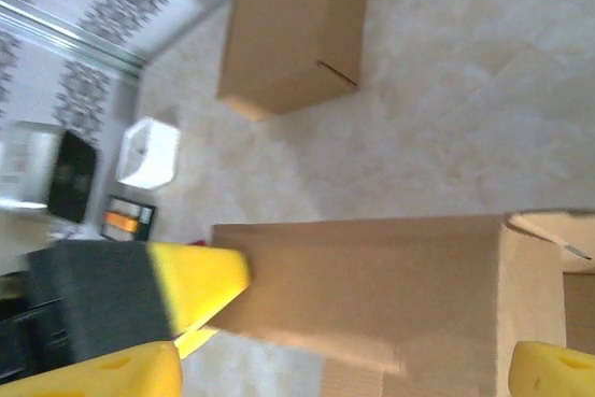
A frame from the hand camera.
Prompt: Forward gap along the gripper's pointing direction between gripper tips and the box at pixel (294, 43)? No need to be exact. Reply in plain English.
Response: Looks like 0.33 m.

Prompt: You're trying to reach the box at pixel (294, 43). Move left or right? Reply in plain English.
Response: Left!

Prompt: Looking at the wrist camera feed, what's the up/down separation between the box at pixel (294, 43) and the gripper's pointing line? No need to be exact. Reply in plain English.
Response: Roughly 0.04 m up.

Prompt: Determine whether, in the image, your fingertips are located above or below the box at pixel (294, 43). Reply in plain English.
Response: The fingertips appear below the box at pixel (294, 43) in the image.

